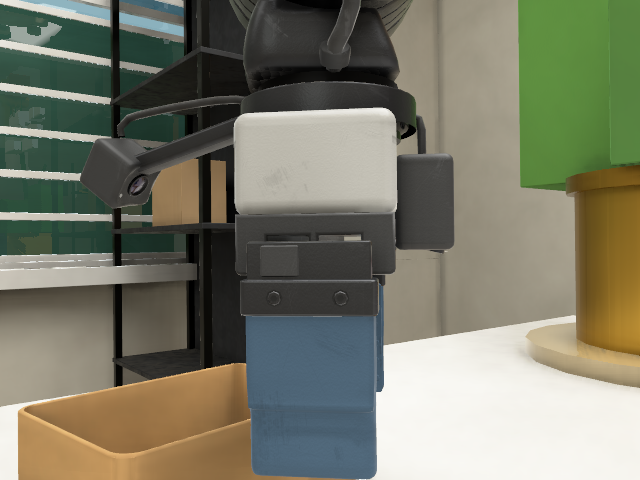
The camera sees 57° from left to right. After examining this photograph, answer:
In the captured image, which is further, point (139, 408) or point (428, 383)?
point (428, 383)

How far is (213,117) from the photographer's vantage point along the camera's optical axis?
6.679 ft

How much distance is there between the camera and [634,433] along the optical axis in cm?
43.0

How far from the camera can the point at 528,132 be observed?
2.762 ft

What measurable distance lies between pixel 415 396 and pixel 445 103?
2782 mm

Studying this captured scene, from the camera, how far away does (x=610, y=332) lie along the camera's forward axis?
0.647m

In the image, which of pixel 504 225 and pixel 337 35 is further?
pixel 504 225

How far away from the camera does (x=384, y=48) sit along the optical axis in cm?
20.5

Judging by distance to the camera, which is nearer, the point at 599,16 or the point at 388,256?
the point at 388,256

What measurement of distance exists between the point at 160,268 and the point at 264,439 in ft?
6.432

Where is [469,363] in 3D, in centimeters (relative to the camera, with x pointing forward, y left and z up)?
(68.2, -17.4, -14.4)

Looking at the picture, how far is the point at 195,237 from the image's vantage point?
2.155 metres

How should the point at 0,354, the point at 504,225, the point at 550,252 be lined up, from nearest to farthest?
the point at 0,354
the point at 550,252
the point at 504,225

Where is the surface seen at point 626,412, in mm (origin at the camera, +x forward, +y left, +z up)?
(483, -253, -142)

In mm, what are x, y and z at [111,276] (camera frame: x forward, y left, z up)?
(1958, 698, -122)

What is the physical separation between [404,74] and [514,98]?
1.858 ft

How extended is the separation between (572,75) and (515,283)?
2125mm

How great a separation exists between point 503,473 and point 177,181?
5.041ft

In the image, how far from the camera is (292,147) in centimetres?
18.9

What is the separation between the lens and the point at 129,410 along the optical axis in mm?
345

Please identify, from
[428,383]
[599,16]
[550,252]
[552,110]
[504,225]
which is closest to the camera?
[428,383]

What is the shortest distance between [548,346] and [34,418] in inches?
22.18

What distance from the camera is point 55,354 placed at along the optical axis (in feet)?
6.464
